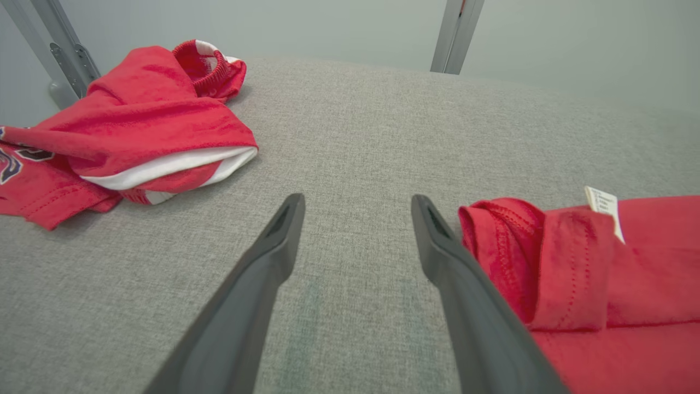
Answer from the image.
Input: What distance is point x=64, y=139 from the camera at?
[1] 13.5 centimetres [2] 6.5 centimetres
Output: 1
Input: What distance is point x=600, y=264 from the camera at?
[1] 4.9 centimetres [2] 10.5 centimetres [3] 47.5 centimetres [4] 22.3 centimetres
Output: 2
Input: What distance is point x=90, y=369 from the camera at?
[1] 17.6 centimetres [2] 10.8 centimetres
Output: 2
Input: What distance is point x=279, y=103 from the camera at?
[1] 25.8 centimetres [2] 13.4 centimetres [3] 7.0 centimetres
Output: 1
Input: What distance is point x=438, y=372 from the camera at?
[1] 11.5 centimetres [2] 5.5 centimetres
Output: 1
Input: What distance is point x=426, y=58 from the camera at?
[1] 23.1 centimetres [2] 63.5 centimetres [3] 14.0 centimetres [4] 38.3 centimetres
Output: 2
